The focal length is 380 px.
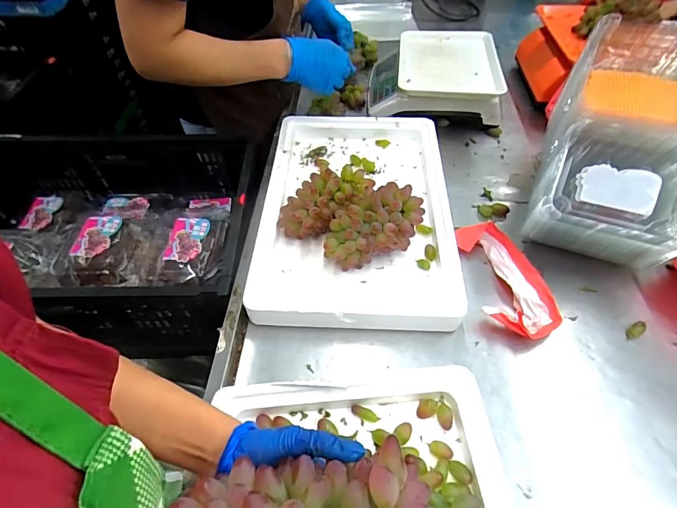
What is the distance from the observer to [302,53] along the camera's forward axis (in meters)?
0.680

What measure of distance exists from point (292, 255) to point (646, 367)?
1.615 ft

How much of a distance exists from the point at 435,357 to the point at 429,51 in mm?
754

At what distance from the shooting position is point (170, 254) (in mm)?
588

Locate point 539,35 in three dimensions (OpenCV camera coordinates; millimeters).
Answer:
(489, -533, 934)

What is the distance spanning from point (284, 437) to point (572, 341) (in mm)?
430

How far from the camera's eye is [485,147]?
2.607 ft

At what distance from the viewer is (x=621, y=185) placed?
0.536 meters

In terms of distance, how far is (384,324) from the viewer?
0.505m

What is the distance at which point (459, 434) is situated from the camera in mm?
424

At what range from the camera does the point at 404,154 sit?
743mm

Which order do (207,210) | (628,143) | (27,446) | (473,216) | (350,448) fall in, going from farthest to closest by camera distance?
1. (207,210)
2. (473,216)
3. (628,143)
4. (350,448)
5. (27,446)

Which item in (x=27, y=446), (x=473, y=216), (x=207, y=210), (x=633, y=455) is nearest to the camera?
(x=27, y=446)

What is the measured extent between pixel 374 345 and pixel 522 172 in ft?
1.572

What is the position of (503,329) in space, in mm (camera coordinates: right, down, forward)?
(228, 104, 530)

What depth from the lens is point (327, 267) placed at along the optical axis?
564 millimetres

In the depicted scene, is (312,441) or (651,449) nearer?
(312,441)

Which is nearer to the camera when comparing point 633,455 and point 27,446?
point 27,446

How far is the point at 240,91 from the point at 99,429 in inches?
24.95

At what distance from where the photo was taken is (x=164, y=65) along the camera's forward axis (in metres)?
0.564

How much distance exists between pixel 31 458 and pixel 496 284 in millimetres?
556

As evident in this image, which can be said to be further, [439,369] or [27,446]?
[439,369]

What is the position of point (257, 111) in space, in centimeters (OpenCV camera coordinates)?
(-15.4, -27.1, 73.0)
